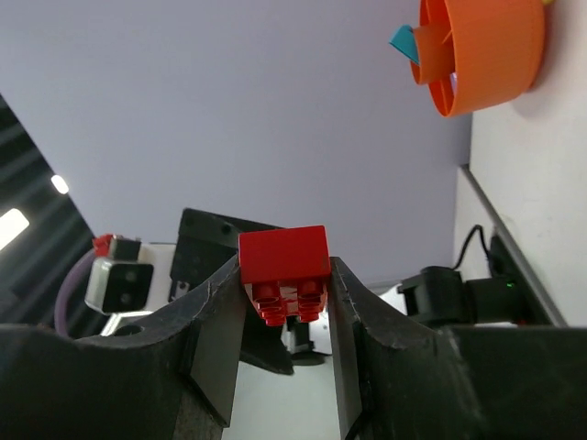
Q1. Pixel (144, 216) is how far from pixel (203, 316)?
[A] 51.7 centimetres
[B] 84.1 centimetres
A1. [B] 84.1 centimetres

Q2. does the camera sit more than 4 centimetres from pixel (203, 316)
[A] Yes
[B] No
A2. [A] Yes

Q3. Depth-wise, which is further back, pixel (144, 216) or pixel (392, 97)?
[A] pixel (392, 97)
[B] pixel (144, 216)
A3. [B] pixel (144, 216)

